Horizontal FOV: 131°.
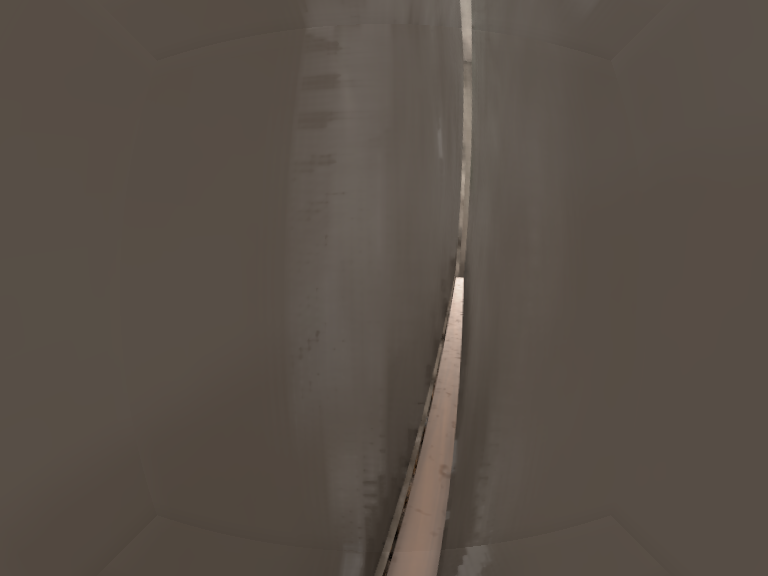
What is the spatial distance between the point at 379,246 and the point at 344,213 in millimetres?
77

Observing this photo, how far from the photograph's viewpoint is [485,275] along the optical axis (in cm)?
53.2

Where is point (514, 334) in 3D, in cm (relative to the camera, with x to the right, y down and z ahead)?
(8.9, 3.2, 21.7)

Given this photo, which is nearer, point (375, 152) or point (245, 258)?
point (245, 258)

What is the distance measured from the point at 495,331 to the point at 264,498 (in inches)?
10.83

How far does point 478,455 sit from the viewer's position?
301mm

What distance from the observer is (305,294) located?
13.0cm

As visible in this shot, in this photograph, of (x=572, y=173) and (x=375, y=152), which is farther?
(x=375, y=152)

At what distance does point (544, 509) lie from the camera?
0.297 ft

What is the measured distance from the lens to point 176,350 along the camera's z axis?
2.55 inches

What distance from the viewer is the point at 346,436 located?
19.9cm

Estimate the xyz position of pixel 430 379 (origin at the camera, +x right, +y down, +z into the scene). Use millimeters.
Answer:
(149, 293, 1042)

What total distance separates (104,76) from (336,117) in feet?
0.370

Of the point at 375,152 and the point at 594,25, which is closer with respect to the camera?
the point at 594,25

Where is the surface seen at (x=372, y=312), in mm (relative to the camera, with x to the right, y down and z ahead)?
(-8, 17, 236)

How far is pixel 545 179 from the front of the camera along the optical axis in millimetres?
153

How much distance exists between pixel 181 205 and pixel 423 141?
402mm

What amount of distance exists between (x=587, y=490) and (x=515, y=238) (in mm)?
210

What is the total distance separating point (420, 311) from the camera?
0.539m

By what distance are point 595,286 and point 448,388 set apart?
1190mm

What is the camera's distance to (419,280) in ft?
1.597

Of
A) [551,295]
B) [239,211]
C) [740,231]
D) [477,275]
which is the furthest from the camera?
[477,275]

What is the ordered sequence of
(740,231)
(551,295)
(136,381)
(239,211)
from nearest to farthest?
1. (740,231)
2. (136,381)
3. (239,211)
4. (551,295)
